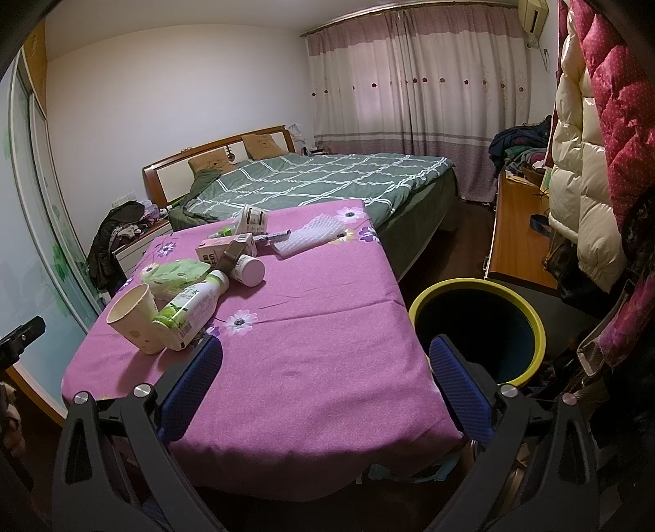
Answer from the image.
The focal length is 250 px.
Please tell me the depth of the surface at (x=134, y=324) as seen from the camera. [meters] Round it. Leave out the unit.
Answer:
0.26
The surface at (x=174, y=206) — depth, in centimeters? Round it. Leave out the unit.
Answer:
205
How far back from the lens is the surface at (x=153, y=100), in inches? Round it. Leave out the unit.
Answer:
65
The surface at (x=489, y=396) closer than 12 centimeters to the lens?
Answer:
yes
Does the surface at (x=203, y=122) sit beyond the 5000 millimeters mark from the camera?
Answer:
no
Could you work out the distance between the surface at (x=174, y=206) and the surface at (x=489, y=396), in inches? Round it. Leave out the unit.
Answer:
101
